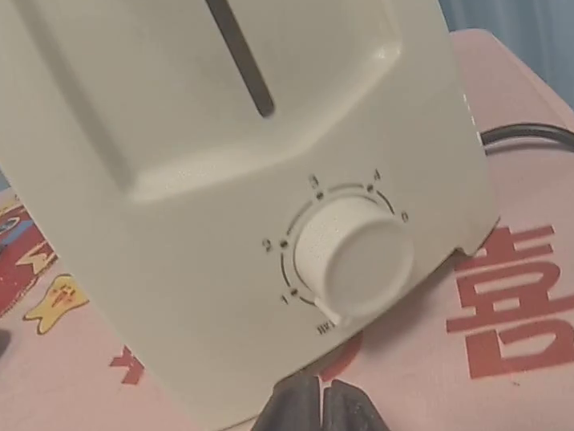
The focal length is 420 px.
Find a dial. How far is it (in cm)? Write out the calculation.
Pixel: (353, 260)
Opposite edges: (308, 289), (400, 222)
Apparent span = √((400 - 308)² + (289 - 222)²) = 114 px
Actual span ≈ 2.8 cm
Distance from the camera = focal length · actual span / apparent span = 420 · 2.8 / 114 = 10.3 cm
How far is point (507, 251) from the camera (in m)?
0.137
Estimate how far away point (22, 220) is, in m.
0.405
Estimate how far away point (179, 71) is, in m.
0.085
